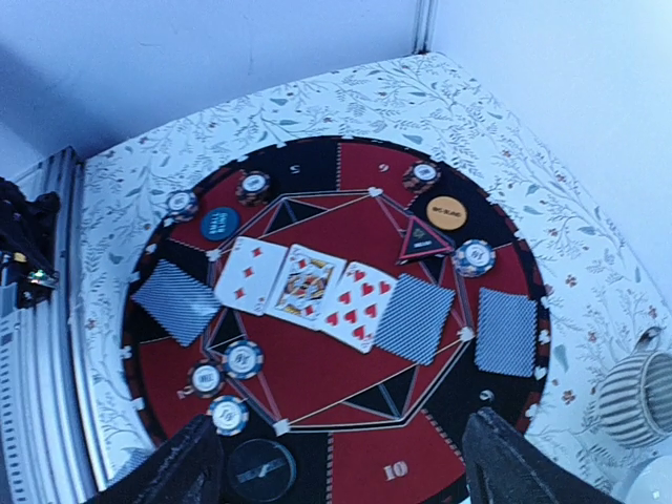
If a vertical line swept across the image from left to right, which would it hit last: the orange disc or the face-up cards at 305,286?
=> the orange disc
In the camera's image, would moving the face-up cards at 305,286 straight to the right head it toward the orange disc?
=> yes
